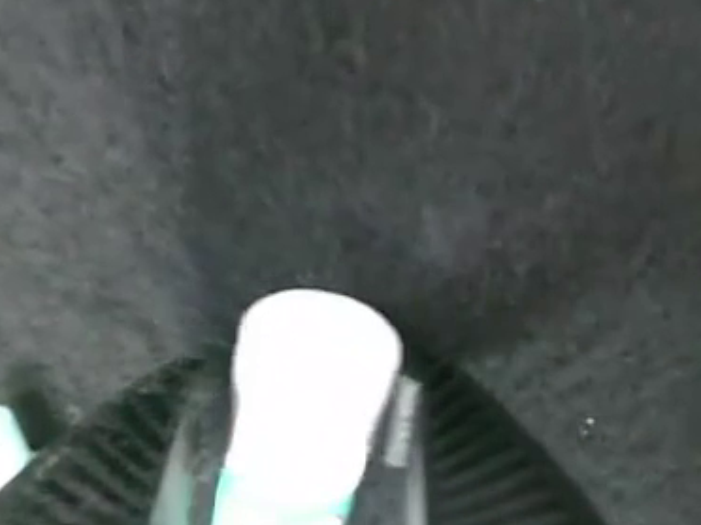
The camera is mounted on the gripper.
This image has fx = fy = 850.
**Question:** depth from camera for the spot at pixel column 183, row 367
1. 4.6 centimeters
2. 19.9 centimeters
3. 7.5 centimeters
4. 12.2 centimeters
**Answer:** 4.

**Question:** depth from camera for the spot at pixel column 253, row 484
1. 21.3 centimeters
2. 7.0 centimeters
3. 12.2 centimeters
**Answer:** 3.

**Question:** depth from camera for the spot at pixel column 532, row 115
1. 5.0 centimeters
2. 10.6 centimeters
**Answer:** 2.

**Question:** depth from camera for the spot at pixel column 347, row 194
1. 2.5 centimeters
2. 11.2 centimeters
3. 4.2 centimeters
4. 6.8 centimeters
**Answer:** 2.

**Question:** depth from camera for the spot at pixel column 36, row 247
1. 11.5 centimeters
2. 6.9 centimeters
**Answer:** 1.

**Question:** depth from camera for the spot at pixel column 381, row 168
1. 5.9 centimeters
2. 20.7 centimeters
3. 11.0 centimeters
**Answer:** 3.

